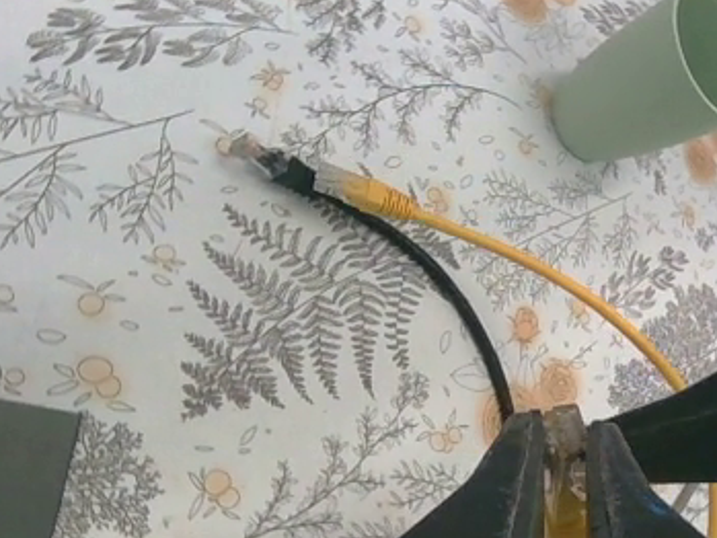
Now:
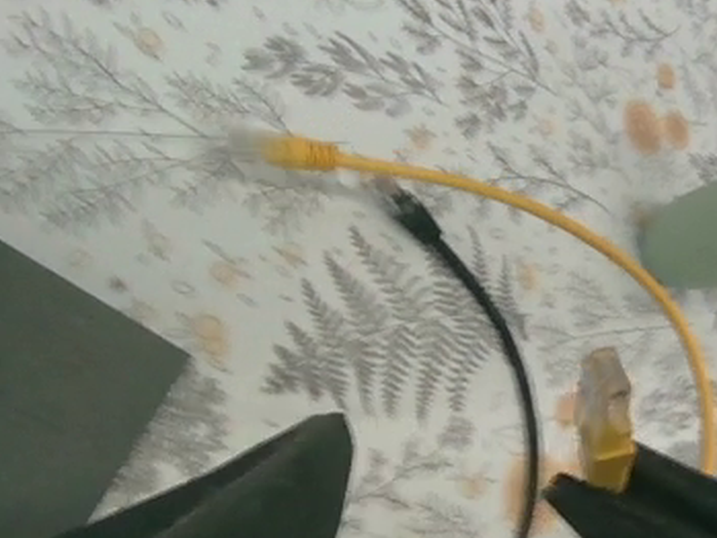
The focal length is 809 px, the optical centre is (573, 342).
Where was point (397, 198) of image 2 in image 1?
[265, 159]
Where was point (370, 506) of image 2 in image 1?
[342, 496]
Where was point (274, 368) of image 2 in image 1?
[188, 389]
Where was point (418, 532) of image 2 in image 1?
[402, 505]
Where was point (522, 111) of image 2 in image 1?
[381, 14]
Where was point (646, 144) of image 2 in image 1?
[530, 11]
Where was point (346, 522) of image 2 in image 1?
[321, 523]
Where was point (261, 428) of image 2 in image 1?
[195, 457]
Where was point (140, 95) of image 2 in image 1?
out of view
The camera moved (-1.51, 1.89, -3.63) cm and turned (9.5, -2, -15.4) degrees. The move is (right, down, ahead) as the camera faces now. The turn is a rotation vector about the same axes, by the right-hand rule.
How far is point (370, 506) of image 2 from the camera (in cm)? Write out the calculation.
Match in image 1: (342, 496)
Lens distortion: small
With the camera's turn undone = (342, 496) rotated by (-9.5, 2, 15.4) degrees = (312, 570)
Parallax in y = 570 - 506 = 64 px
Pixels from centre = 570 - 342 = 228 px
Depth = (focal length · move down - pixels from centre · move ahead) / parallax = (809 · 1.89 - 228 · (-3.63)) / 64 = (1529.01 - (-827.64)) / 64 = 2356.65 / 64 = 36.8 cm
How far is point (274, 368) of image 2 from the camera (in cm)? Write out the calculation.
Match in image 1: (188, 389)
Lens distortion: small
With the camera's turn undone = (188, 389) rotated by (-9.5, 2, 15.4) degrees = (201, 421)
Parallax in x = 201 - 274 = -73 px
Pixels from centre = 201 - 573 = -372 px
Depth = (focal length · move right - pixels from centre · move ahead) / parallax = (809 · (-1.51) - (-372) · (-3.63)) / (-73) = (-1221.59 - 1350.36) / (-73) = -2571.95 / (-73) = 35.2 cm
